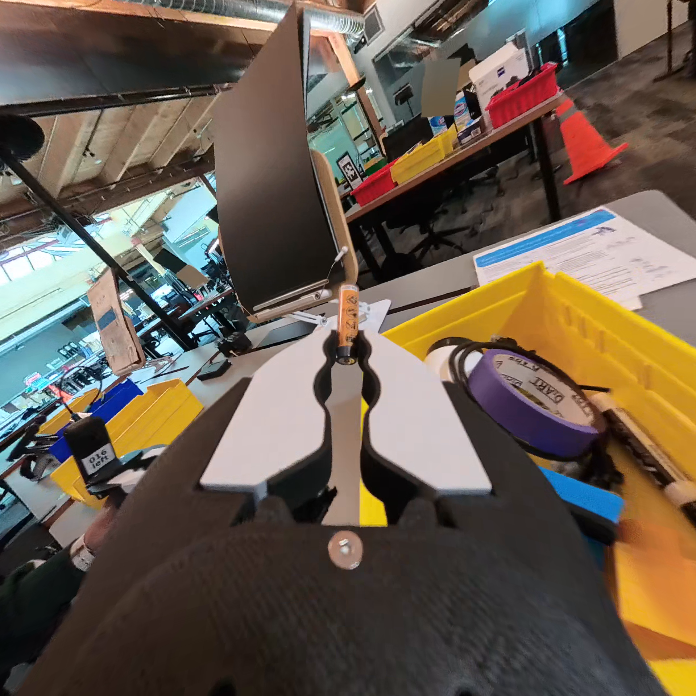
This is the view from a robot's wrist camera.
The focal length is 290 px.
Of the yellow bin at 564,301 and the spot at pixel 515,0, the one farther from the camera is the spot at pixel 515,0.
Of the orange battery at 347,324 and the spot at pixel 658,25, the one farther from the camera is the spot at pixel 658,25.
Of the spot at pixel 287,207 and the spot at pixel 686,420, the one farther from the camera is the spot at pixel 287,207.
